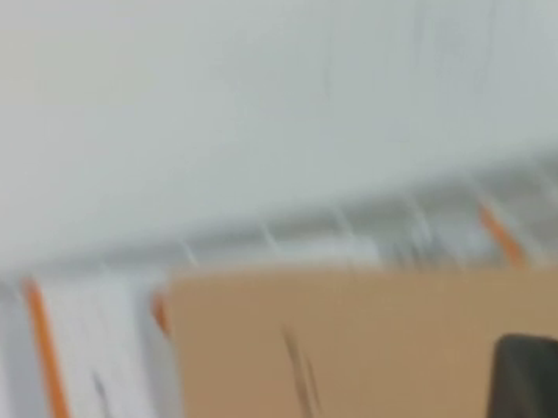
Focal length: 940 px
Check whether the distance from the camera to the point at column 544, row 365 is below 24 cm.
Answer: yes
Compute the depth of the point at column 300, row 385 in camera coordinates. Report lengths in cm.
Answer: 45.9 cm
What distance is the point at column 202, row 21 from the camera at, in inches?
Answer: 19.0 in
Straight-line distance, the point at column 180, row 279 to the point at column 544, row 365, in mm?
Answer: 424 mm
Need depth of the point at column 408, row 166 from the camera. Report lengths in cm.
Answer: 61.1 cm
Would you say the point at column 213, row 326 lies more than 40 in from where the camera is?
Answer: no
